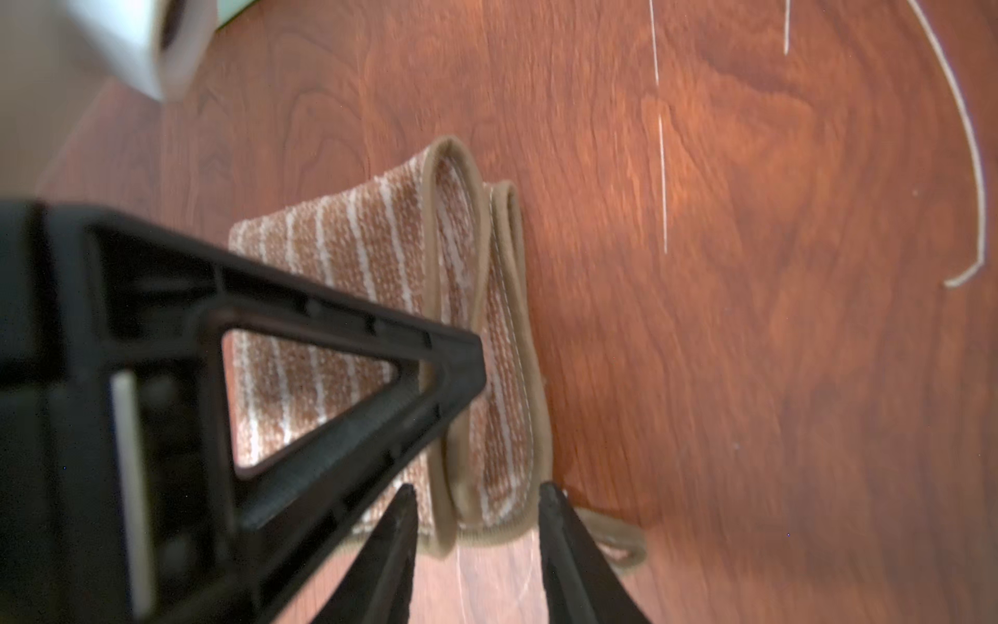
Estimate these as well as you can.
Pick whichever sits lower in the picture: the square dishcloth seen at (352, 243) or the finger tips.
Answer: the finger tips
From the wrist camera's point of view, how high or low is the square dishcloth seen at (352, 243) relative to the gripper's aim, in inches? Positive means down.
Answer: -1.6
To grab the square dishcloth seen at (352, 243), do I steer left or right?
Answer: left
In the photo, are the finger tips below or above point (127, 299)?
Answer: below
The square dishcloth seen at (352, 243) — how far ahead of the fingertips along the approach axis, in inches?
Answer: 3.6
